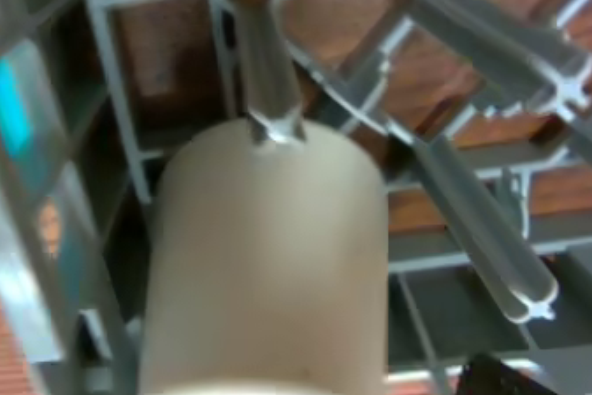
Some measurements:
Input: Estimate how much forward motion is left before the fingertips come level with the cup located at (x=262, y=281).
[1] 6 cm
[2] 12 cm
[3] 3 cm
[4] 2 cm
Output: [3]
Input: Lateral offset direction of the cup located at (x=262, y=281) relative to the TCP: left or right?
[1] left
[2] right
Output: [2]
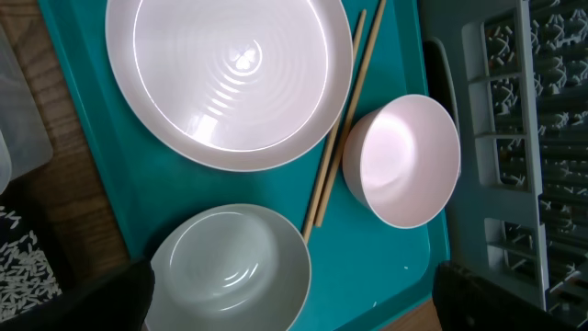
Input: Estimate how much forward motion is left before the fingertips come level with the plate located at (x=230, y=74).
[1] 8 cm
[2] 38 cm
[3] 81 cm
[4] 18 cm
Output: [4]
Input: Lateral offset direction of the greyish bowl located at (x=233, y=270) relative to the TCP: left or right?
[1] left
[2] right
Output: [1]
